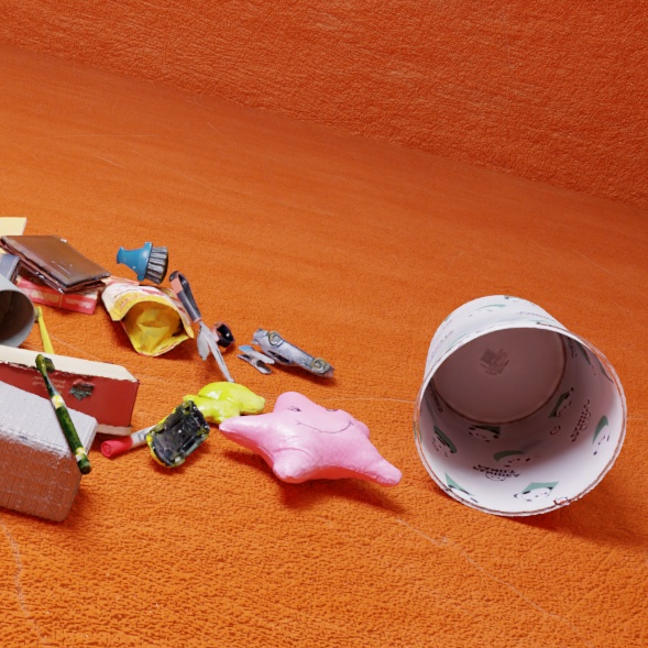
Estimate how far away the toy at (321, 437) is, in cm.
112.0
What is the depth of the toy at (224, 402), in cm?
119.2
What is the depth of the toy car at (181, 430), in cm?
107.7
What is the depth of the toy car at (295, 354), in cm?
136.3
